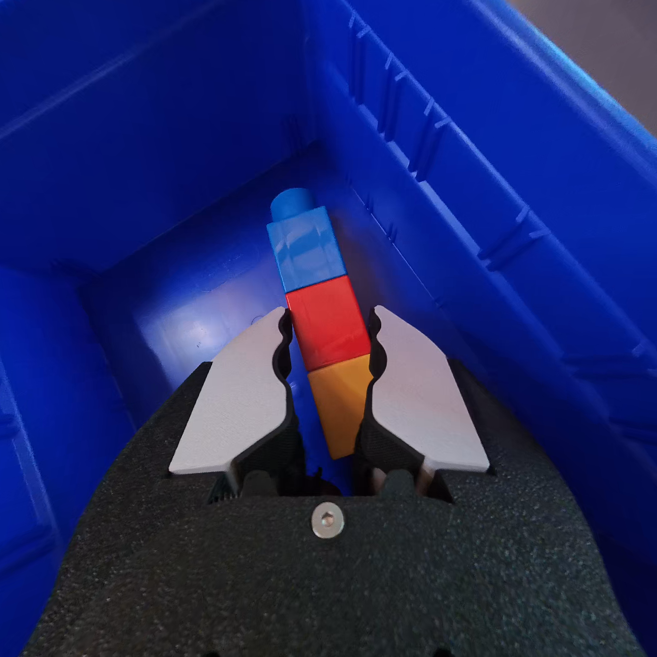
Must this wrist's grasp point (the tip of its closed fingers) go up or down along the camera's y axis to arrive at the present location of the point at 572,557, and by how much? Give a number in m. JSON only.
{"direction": "down", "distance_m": 0.049}

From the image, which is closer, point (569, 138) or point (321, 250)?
point (569, 138)

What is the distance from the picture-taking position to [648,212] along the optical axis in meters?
0.057

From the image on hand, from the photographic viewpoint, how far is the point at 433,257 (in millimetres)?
132

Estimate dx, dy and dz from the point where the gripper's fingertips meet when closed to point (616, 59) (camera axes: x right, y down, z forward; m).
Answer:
(0.176, -0.156, 0.025)

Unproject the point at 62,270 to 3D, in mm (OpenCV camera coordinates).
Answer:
(-157, -34, 163)

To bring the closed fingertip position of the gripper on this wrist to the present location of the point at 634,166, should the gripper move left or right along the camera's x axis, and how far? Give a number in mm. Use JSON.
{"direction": "right", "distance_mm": 62}

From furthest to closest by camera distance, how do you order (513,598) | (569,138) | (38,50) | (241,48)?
(241,48) → (38,50) → (569,138) → (513,598)

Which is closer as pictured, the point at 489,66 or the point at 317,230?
the point at 489,66

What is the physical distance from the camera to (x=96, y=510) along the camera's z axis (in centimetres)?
5.5

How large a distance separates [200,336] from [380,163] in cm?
13.5

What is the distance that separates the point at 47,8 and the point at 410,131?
0.410 feet

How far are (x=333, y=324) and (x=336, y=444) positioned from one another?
51 mm

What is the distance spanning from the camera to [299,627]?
0.039 m

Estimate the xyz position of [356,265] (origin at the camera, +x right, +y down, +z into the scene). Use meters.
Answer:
(0.017, -0.038, 0.164)

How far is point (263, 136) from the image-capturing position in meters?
0.159

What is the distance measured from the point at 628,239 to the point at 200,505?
0.360ft

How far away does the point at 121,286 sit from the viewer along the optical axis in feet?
0.579

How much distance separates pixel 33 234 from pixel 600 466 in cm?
27.6

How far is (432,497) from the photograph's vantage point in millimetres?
65

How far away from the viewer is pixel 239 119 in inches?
5.67

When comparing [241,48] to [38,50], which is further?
[241,48]

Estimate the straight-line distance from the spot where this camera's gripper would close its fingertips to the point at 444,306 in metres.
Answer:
0.062

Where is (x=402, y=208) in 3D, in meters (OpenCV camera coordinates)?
(0.036, -0.058, 0.132)

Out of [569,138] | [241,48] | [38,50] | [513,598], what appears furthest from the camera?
[241,48]

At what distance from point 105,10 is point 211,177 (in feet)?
0.235

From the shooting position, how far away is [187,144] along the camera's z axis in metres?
0.141
